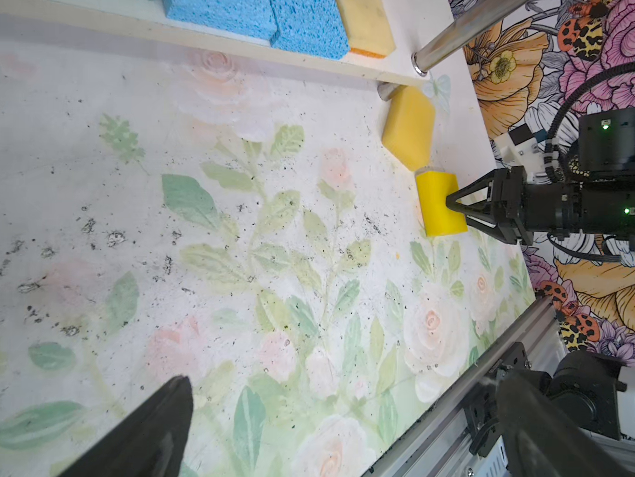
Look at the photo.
### Say the depth of the spot at pixel (263, 453).
The camera is 25.9 cm from the spot at pixel (263, 453).

### If you measured straight from the spot at pixel (107, 345) to the spot at pixel (493, 122) with a ruler, what would you get?
roughly 78.5 cm

### Could you tell me how far apart the spot at pixel (129, 425) and the spot at pixel (539, 13) really are?
About 84.8 cm.

### The spot at pixel (129, 425) is how far from the camera?
Maybe 8.1 cm.

### how far is the spot at pixel (456, 104) from the spot at pixel (95, 473) in real life
About 64.4 cm, straight-line.

